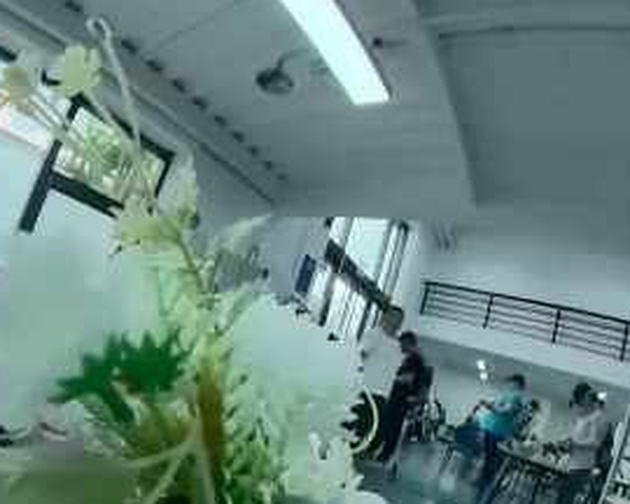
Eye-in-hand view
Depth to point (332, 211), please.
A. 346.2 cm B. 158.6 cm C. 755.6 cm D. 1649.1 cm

A.

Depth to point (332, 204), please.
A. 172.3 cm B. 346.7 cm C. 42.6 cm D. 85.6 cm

B.

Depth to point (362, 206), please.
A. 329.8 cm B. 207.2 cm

A.

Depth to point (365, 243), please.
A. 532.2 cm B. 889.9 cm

A.

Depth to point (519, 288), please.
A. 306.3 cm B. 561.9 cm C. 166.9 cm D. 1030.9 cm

B.

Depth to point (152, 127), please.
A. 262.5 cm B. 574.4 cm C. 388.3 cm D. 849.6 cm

A.

